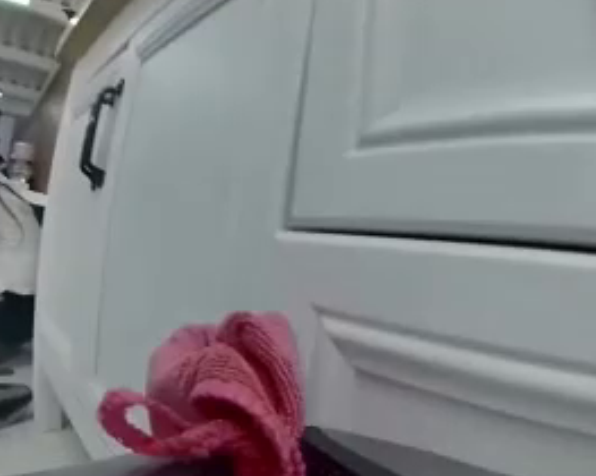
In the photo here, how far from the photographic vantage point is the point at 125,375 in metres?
0.281

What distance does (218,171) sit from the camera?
0.213m

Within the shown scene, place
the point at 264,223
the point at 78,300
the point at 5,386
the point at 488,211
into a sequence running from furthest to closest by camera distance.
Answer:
the point at 5,386 > the point at 78,300 > the point at 264,223 > the point at 488,211

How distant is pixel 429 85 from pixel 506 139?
4.1cm

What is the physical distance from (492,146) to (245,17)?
0.649ft

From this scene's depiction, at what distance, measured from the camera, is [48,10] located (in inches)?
124.07

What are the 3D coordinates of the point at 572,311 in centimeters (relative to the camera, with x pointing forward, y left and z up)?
(8.2, -7.8, -2.0)

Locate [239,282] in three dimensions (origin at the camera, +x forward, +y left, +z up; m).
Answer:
(0.180, 0.032, -0.024)

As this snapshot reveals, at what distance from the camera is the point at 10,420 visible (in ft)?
1.551

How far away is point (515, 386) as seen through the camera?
9.1 cm

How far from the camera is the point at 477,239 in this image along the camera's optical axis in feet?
0.353

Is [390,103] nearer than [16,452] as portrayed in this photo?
Yes

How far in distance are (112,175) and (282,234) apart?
266mm

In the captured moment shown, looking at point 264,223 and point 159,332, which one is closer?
point 264,223

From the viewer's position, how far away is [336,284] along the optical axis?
0.449 feet

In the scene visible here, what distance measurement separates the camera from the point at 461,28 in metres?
0.122

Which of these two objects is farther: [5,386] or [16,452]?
[5,386]

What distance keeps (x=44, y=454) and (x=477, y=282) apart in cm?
68.6

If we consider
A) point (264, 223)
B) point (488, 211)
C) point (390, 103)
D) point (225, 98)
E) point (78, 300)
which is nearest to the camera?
point (488, 211)

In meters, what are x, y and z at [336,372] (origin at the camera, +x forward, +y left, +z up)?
(0.135, -0.016, -0.056)

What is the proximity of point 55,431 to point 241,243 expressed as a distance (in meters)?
0.634

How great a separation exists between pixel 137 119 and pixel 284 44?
0.206m

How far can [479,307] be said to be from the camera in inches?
3.96
